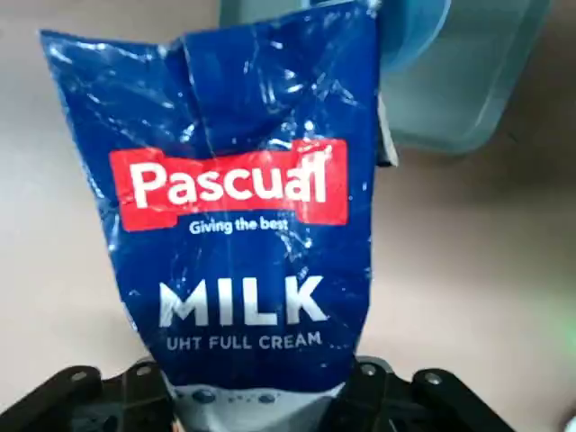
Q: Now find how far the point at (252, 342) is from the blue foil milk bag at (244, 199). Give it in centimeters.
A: 3.4
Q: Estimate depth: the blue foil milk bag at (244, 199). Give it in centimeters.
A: 7.7
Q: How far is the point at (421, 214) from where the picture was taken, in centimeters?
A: 36.3
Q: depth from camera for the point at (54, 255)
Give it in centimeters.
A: 37.8
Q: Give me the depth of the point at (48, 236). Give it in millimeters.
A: 368
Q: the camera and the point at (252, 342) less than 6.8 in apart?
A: yes
